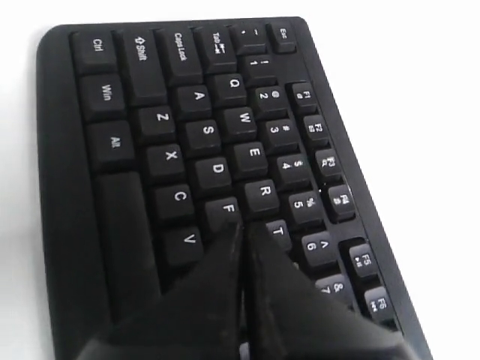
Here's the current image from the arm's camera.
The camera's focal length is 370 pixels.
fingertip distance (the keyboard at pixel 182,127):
7 cm
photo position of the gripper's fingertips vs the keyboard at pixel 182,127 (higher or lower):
lower
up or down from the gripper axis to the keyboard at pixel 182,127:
up
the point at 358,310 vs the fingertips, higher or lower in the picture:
lower
